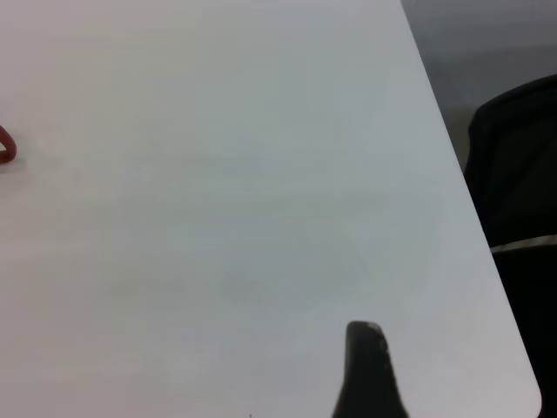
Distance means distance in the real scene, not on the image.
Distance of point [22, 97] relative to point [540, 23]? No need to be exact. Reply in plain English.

The direct distance between point [540, 23] and point [22, 97] works out to 844mm.

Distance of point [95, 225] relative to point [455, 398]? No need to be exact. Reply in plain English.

The direct distance between point [455, 398] and point [95, 225] works out to 371mm.

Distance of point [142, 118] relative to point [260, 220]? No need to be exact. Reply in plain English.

The direct distance between point [260, 220] and point [142, 118] works out to 187mm.

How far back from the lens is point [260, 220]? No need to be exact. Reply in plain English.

Point [260, 220] sits 542mm from the camera.

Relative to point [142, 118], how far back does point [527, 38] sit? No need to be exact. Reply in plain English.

Point [527, 38] is farther from the camera than point [142, 118] by 355mm.

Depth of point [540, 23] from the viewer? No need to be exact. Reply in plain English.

The z-distance from the camera to point [540, 23] is 932mm.

